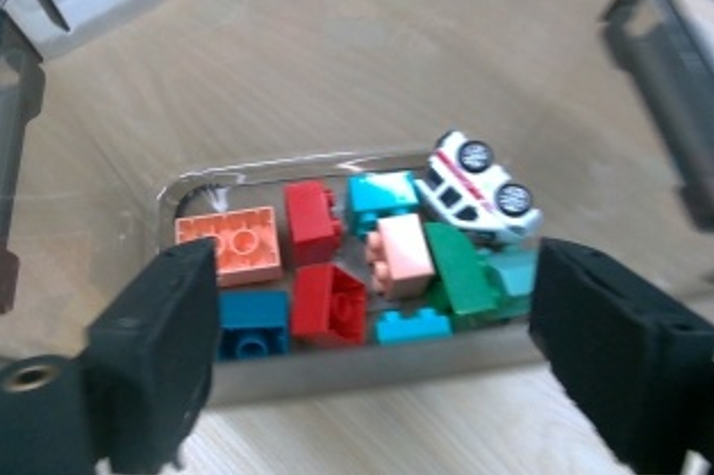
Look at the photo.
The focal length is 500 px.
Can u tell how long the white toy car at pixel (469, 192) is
About 2.3 inches.

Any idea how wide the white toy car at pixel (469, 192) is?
About 1.4 inches.

